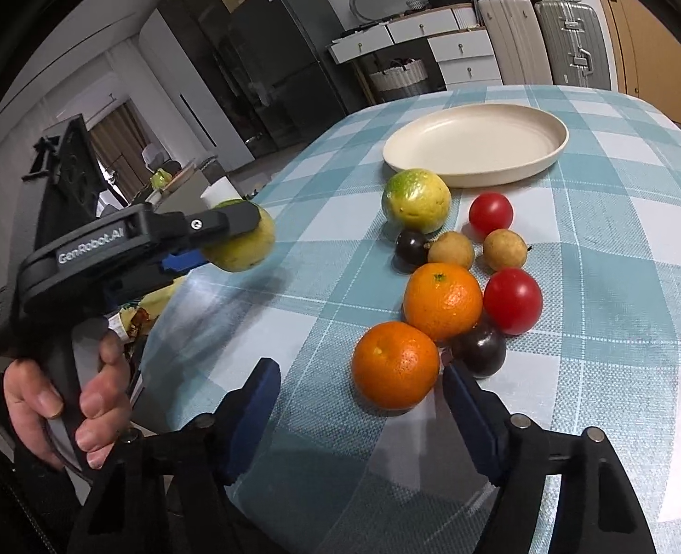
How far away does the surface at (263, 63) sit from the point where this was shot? 159.9 centimeters.
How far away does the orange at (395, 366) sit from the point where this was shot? 10.3 centimeters.
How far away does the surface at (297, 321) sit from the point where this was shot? 19.0 centimeters.
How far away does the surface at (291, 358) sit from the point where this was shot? 17.0 centimeters.
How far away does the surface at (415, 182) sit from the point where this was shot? 16.5 centimeters.
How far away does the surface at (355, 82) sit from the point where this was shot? 165.8 centimeters.
